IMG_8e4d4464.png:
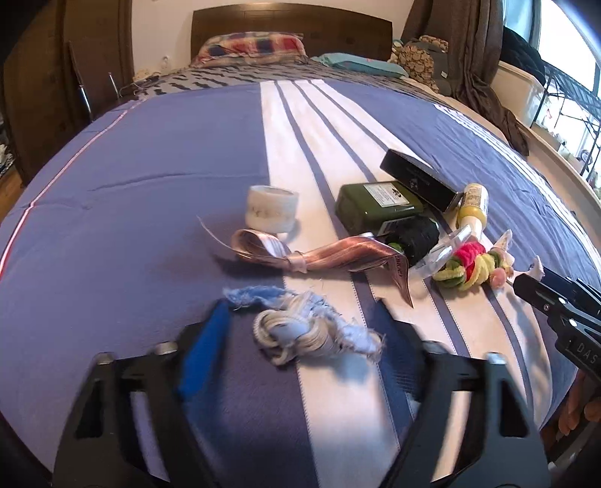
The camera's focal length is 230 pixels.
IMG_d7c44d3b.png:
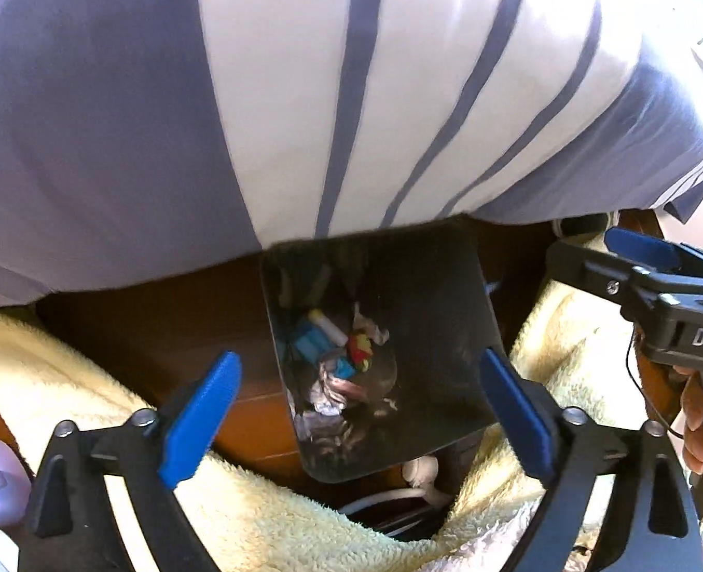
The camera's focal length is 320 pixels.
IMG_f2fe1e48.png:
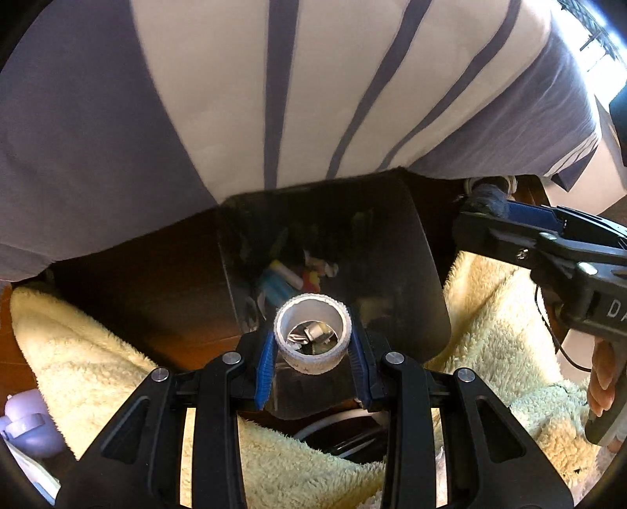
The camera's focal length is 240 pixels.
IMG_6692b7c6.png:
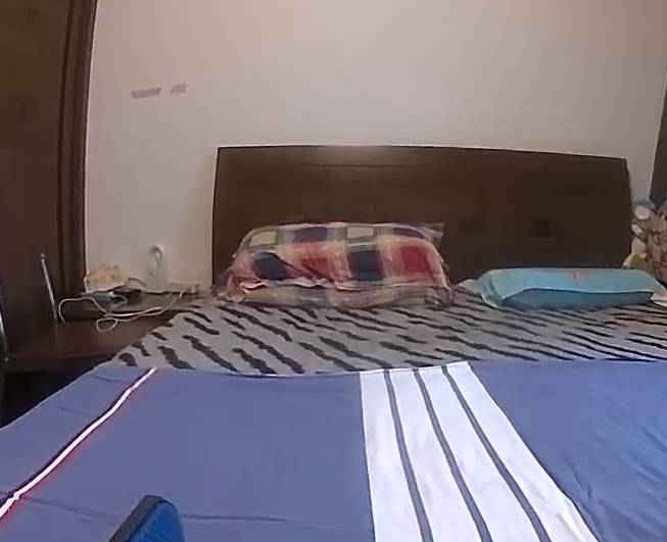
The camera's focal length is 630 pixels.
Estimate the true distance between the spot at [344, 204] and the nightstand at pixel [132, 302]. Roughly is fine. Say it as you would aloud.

Seven hundred ninety-five millimetres.

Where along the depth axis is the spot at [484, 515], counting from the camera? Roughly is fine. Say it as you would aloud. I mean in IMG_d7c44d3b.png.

Two hundred eight millimetres.

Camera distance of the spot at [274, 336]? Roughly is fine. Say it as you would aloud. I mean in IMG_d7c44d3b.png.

Two hundred thirty-one millimetres.

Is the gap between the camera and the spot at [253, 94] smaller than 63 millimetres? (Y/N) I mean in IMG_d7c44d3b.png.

N.

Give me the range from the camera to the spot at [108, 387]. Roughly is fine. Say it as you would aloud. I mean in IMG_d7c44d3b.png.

Two hundred sixty-seven millimetres.

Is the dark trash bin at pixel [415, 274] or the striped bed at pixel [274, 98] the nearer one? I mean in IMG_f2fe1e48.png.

The striped bed.

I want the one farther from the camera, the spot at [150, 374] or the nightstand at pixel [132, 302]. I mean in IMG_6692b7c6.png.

The nightstand at pixel [132, 302].

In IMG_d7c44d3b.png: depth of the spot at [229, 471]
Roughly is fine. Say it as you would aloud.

Two hundred sixteen millimetres.

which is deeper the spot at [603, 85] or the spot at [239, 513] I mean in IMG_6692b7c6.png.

The spot at [603, 85].

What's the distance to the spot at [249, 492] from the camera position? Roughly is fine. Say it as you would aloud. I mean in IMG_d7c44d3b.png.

Two hundred nine millimetres.

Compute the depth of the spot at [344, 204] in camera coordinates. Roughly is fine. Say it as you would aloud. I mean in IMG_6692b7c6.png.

Two thousand one hundred fifty-eight millimetres.

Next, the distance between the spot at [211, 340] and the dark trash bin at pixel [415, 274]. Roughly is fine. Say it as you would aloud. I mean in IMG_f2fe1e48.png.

Three hundred four millimetres.

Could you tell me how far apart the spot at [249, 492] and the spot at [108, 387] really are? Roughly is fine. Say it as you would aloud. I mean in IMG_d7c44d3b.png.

Two hundred two millimetres.

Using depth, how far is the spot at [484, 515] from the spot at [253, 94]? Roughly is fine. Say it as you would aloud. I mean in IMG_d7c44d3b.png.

Three hundred twenty-four millimetres.

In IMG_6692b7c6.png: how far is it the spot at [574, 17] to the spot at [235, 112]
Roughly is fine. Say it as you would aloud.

One thousand two hundred ninety-six millimetres.

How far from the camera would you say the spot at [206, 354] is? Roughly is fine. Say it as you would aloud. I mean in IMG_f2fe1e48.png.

Three hundred twenty-six millimetres.

